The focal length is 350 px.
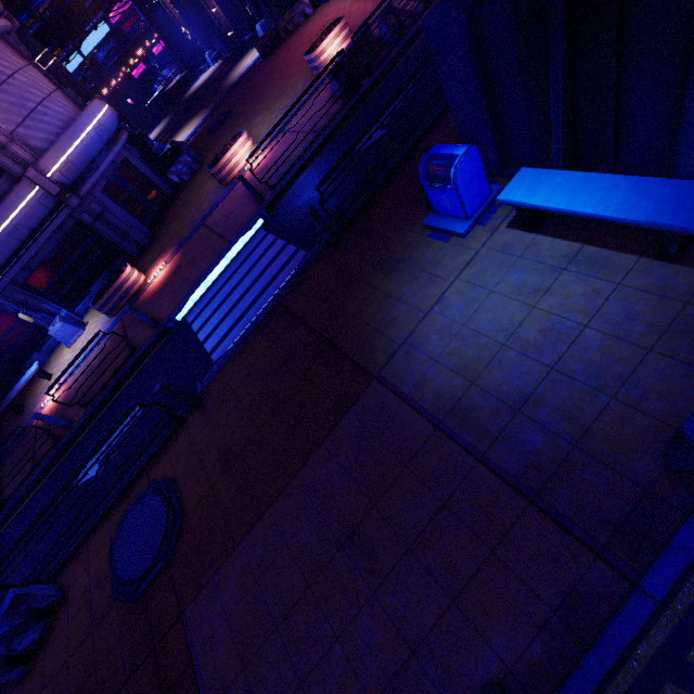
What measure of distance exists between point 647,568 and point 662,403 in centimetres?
162

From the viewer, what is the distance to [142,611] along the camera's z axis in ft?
20.1

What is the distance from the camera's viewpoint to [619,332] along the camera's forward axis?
421 centimetres

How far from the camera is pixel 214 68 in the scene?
33.4m

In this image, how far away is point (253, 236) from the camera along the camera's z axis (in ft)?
37.5

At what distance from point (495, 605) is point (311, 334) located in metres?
5.20

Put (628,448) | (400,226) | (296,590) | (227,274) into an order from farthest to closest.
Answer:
(227,274), (400,226), (296,590), (628,448)

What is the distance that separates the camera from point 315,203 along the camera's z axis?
10.3 metres

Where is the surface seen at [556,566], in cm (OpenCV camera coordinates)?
(213, 222, 352)

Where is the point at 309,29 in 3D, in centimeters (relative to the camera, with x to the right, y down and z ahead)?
(-217, -1841, 2014)

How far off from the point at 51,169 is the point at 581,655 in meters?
19.4

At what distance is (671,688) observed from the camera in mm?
2920

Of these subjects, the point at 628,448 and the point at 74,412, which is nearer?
the point at 628,448

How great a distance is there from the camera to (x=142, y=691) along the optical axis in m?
5.37

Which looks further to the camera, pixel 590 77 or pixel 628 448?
pixel 590 77

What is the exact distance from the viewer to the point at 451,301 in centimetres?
574

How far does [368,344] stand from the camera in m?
6.28

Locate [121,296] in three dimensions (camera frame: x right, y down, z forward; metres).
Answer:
(-9.18, -2.06, 14.16)

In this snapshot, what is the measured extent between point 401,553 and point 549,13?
6525 millimetres

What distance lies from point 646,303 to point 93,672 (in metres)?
10.3

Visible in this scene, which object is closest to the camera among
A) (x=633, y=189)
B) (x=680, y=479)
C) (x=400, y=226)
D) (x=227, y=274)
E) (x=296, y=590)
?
(x=680, y=479)

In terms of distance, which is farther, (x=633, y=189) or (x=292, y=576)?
(x=292, y=576)

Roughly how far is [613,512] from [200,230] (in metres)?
14.9
